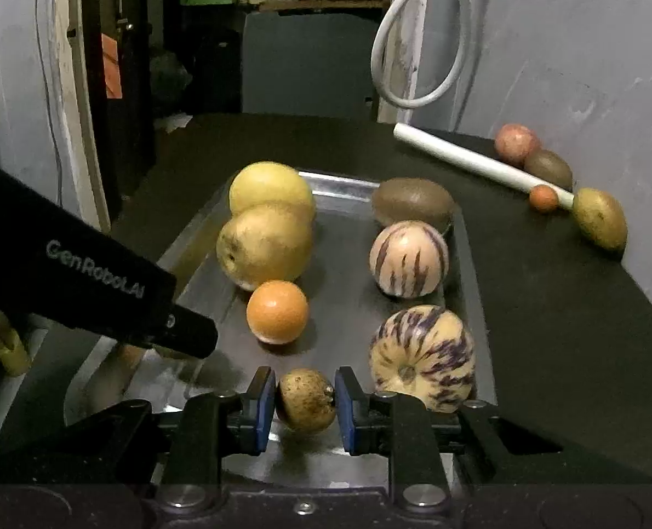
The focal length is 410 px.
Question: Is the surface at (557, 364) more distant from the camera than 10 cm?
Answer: yes

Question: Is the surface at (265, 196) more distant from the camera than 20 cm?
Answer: yes

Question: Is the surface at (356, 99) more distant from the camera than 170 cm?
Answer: no

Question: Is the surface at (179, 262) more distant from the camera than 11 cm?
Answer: yes

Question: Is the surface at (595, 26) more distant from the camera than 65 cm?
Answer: no

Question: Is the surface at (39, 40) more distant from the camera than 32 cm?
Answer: yes

